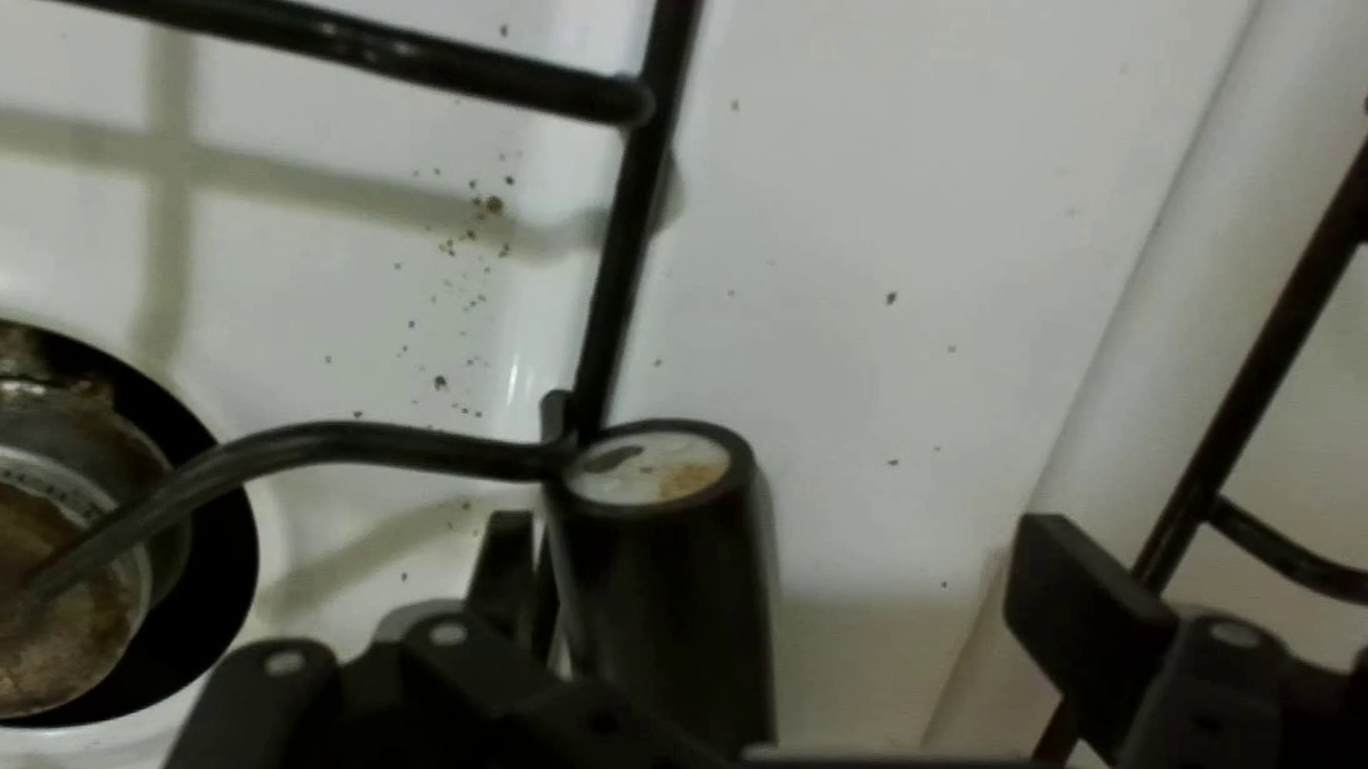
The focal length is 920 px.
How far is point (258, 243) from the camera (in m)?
0.180
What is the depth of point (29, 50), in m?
0.161
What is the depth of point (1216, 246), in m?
0.181
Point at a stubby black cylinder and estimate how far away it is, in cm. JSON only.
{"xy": [654, 527], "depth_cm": 16.4}
